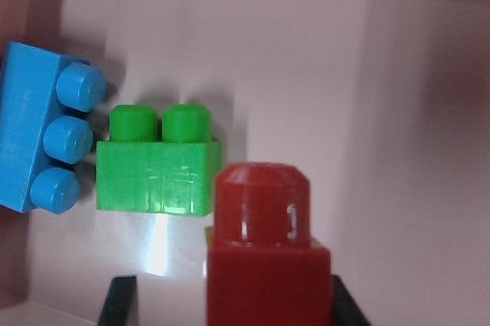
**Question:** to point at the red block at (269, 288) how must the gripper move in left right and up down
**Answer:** Right by 1.0 cm and up by 1.4 cm.

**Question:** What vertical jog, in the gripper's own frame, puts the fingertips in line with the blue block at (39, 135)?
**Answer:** Up by 3.1 cm.

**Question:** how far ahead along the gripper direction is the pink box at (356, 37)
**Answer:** 12.5 cm.

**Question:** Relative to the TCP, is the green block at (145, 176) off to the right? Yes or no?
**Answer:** No.

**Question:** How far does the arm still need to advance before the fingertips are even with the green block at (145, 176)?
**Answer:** 11.9 cm.

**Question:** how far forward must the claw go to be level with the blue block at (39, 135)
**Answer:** 14.4 cm.

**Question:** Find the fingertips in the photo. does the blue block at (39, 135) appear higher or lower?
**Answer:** Higher.

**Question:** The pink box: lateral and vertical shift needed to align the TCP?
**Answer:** Right by 7.8 cm and up by 8.6 cm.

